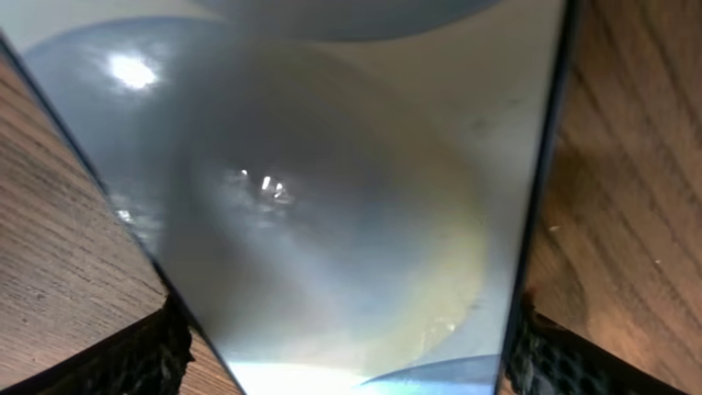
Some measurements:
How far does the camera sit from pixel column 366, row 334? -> 9 cm.
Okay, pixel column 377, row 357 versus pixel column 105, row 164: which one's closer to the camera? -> Pixel column 105, row 164.
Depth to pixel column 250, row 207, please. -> 7 cm.
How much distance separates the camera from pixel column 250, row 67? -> 6 cm.
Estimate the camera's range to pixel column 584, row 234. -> 7 cm.
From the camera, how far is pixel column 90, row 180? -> 7 cm.
